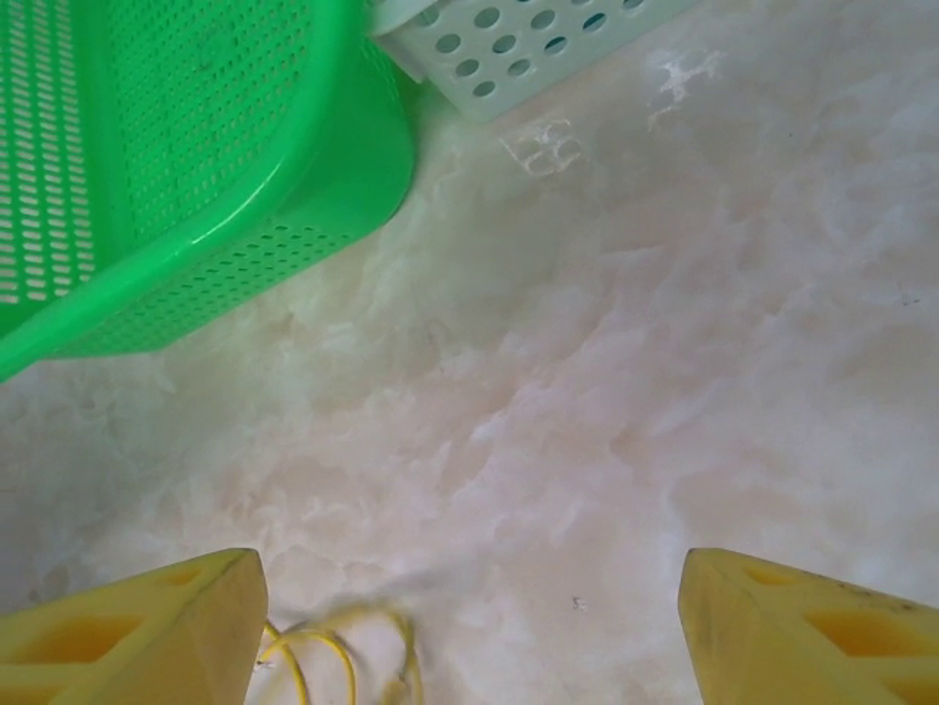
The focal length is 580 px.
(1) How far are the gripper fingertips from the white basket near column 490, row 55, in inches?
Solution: 6.9 inches.
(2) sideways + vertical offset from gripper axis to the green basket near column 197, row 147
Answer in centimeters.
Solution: 15.0 centimeters left / 4.0 centimeters up.
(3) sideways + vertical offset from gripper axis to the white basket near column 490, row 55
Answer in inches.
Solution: 0.3 inches right / 3.2 inches up.
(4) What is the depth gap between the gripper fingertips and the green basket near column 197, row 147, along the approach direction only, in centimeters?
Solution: 26.8 centimeters.
